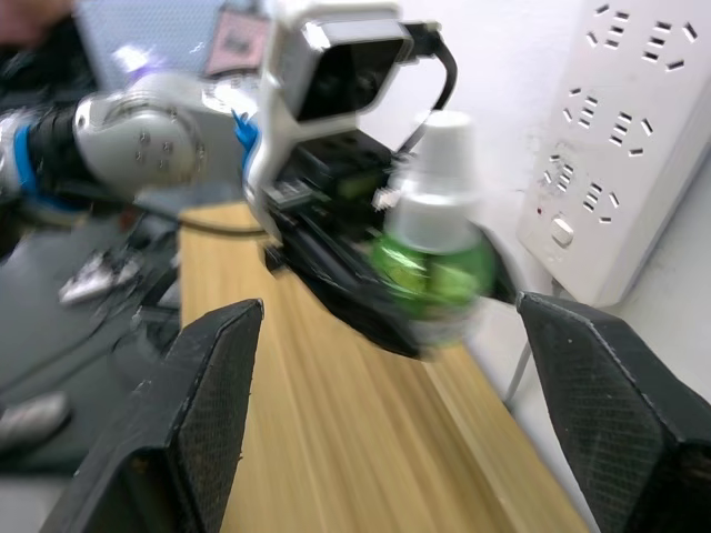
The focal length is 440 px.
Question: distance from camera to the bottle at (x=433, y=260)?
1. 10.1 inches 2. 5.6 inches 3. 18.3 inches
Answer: 2.

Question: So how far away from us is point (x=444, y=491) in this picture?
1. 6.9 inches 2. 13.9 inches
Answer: 2.

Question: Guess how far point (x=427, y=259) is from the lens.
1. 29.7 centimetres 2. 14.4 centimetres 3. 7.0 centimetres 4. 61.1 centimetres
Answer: 2.

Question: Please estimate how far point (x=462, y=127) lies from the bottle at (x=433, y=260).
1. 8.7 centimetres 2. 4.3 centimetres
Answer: 2.

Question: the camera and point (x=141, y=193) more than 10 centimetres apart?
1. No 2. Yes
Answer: 2.

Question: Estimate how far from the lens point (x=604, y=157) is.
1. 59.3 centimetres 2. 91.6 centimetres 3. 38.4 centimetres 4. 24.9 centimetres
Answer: 4.

